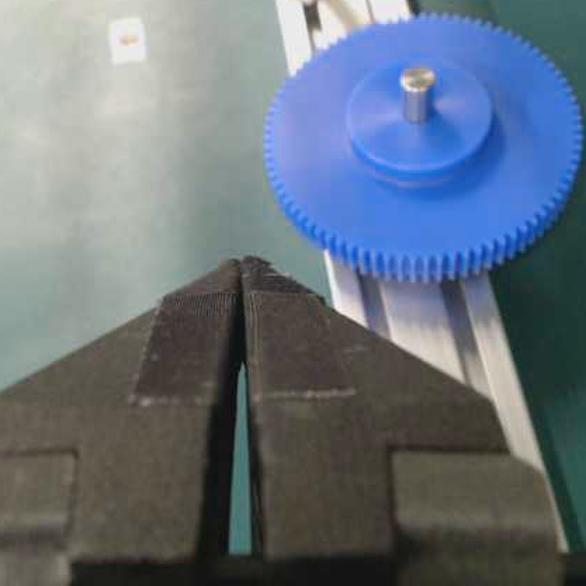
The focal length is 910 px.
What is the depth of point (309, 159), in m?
0.346
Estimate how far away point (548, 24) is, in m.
0.427
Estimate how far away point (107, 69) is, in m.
0.459
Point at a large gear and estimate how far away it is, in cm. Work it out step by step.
Position in the image: (439, 198)
Edge pixels: (270, 181), (579, 117)
Apparent span = √((579 - 270)² + (181 - 117)²) = 316 px
Physical span ≈ 11.5 cm
Depth = focal length × physical span / apparent span = 910 × 11.5 / 316 = 33.1 cm
